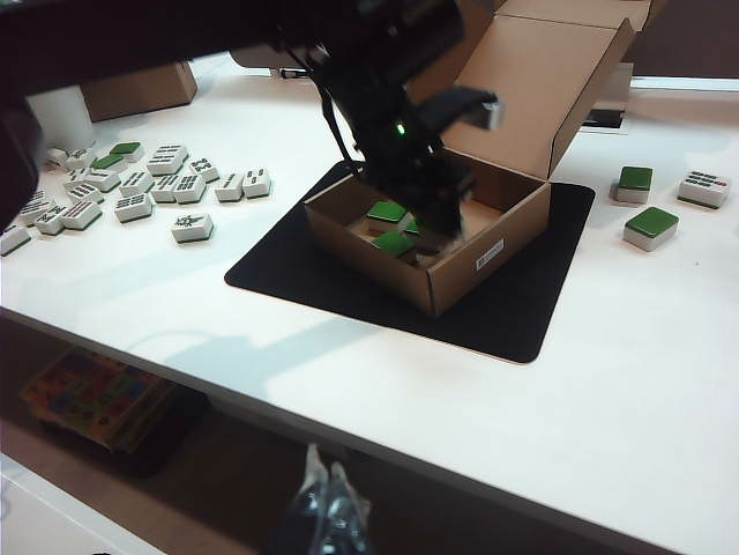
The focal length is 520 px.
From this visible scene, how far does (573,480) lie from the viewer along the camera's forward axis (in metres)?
0.378

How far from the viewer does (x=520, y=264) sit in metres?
0.557

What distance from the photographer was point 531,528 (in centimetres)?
109.7

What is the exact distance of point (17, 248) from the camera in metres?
0.739

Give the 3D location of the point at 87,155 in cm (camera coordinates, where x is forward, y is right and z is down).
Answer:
(92.0, -50.4, -21.0)

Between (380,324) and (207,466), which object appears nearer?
(380,324)

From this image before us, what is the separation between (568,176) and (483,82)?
16.1 cm

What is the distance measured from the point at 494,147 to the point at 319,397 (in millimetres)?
348

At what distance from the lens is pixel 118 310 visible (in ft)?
1.972

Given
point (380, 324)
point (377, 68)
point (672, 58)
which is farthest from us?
point (672, 58)

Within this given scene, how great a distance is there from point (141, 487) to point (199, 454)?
14.8cm

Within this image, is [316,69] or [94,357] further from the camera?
[94,357]

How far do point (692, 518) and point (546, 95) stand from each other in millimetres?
435

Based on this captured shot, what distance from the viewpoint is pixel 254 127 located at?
0.934m

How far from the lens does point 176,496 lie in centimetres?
125.7

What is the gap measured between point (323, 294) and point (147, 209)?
340mm

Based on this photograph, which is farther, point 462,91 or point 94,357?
point 94,357

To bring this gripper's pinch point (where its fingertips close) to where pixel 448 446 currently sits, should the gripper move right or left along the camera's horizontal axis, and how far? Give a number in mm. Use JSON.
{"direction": "right", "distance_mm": 66}

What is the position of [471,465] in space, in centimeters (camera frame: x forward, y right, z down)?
(39.6, 7.2, 14.2)

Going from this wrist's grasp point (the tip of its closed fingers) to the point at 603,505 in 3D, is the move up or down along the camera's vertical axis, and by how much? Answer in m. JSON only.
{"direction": "down", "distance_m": 0.120}

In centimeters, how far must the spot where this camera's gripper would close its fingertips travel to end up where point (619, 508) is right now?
33.7

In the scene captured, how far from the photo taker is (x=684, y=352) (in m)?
0.445

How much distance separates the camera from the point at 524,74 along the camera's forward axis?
61.2 centimetres

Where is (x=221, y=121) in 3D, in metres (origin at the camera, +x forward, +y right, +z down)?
(0.976, -0.287, -0.285)

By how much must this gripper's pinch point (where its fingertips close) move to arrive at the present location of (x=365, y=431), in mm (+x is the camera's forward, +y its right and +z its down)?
(336, 0, 91)

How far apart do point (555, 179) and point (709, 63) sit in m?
0.320

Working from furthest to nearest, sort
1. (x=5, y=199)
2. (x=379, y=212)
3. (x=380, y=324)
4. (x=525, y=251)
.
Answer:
(x=379, y=212) → (x=525, y=251) → (x=380, y=324) → (x=5, y=199)
